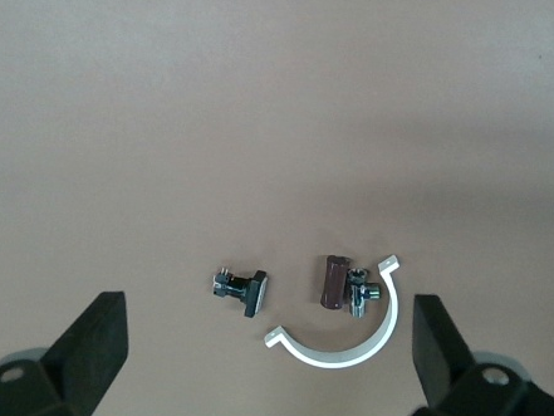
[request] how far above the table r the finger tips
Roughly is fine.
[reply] about 44cm
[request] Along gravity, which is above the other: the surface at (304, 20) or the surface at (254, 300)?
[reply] the surface at (254, 300)
